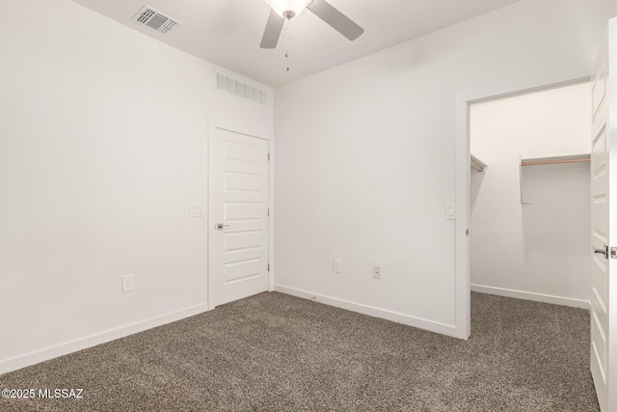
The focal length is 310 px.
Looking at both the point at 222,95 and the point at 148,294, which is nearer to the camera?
the point at 148,294

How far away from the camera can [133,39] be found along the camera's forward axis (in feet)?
8.60

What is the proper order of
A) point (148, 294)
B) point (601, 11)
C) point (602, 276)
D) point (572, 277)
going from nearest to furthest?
point (602, 276) < point (601, 11) < point (148, 294) < point (572, 277)

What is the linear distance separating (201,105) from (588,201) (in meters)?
4.16

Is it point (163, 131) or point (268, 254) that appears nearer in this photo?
point (163, 131)

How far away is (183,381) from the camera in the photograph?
6.14 ft

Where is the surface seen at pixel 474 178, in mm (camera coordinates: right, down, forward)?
(2095, -352, 3859)

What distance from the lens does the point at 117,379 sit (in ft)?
6.21

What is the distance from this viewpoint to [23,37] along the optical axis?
2082 mm

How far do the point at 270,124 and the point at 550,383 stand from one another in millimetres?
3491

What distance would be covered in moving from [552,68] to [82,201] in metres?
3.55

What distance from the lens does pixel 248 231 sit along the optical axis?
361 cm

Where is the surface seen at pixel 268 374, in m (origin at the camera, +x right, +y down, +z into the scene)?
(-0.25, 1.07, 1.94)

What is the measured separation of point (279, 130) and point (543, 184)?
123 inches

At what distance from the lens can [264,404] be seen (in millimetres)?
1652

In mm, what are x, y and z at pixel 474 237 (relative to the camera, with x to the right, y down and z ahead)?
(2100, 402, 3869)

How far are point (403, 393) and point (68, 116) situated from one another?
2932 millimetres

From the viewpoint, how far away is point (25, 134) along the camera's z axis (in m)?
2.07

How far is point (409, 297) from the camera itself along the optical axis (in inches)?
110

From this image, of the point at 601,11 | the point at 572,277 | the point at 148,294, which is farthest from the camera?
the point at 572,277

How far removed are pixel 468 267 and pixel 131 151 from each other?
2.97 metres

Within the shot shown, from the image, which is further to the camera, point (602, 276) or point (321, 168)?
point (321, 168)

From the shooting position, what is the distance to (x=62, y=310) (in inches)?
87.7
